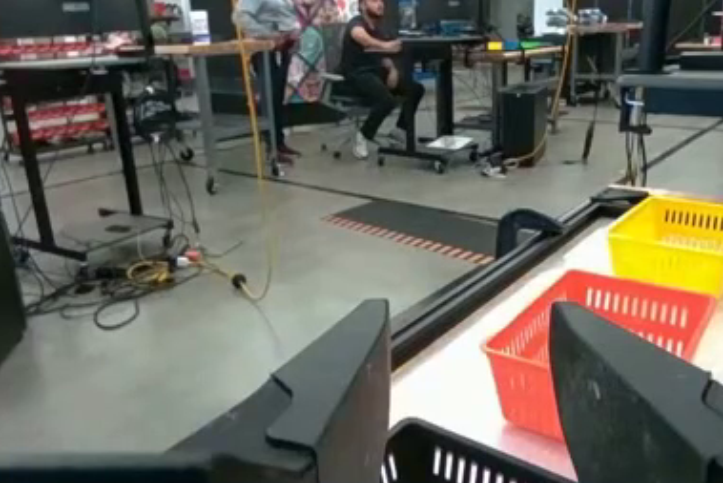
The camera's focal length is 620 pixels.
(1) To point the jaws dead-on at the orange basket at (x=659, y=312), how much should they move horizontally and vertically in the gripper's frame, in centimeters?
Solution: right 16.8 cm and down 16.2 cm
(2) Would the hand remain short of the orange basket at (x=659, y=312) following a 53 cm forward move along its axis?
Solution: nope
